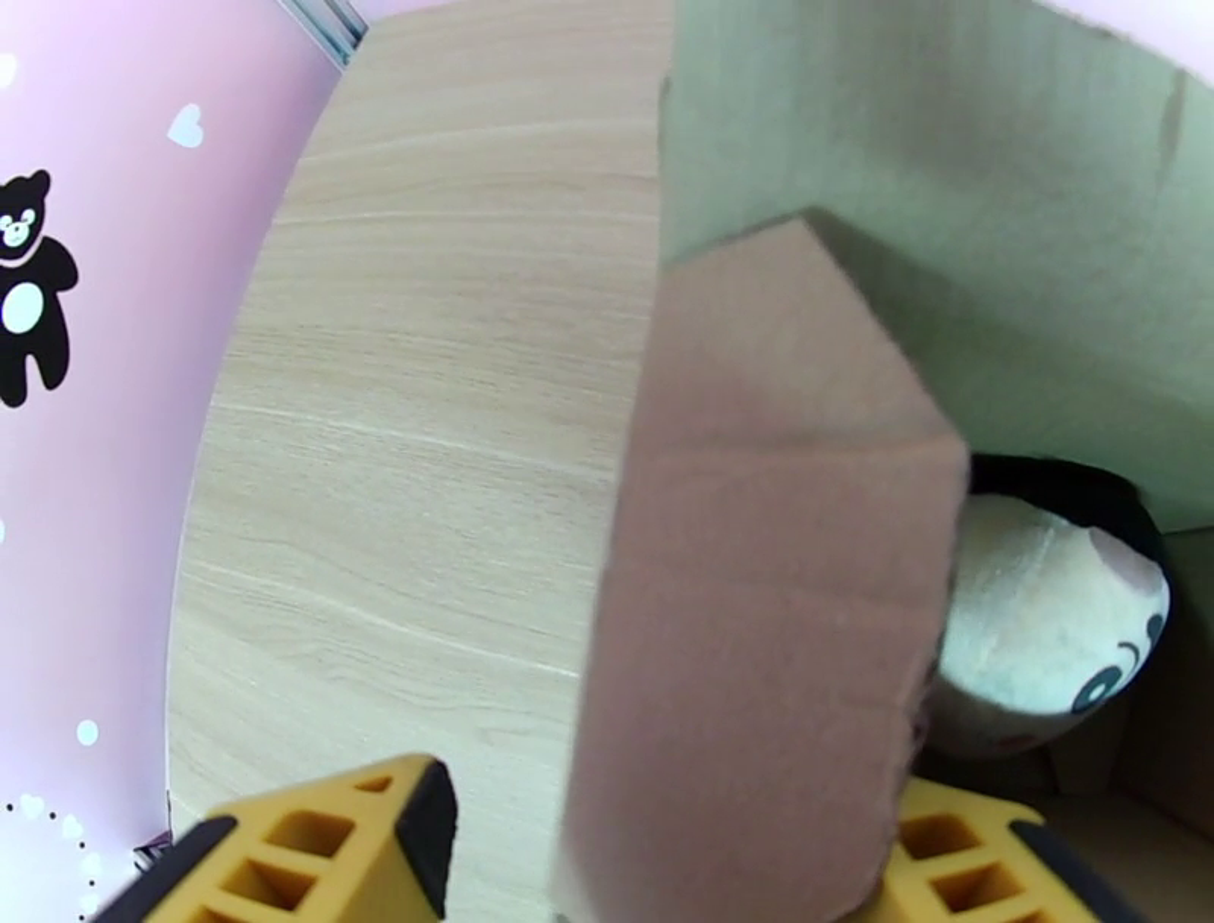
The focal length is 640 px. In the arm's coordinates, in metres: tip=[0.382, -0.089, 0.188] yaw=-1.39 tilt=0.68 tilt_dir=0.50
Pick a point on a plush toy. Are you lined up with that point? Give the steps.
Plush toy: pixel (1097, 556)
Going straight down, the gripper lands at: (721, 648)
Gap right in the picture ~ 0.113 m
Gap up in the picture ~ 0.031 m
Picture right, in the arm's axes = (cos(yaw), sin(yaw)) = (cos(-1.39), sin(-1.39)) = (0.180, -0.984)
Picture up, in the arm's axes = (-sin(yaw), cos(yaw)) = (0.984, 0.180)
Move = gap right * picture right + gap up * picture up = 0.113 * (0.180, -0.984) + 0.031 * (0.984, 0.180) = (0.051, -0.106) m
New position = tip + move = (0.382, -0.089) + (0.051, -0.106) = (0.433, -0.195) m
Length of the move = sqrt(0.051**2 + (-0.106)**2) = 0.118 m
Lined up (within 0.02 m)? 0.118 >= 0.02, so no
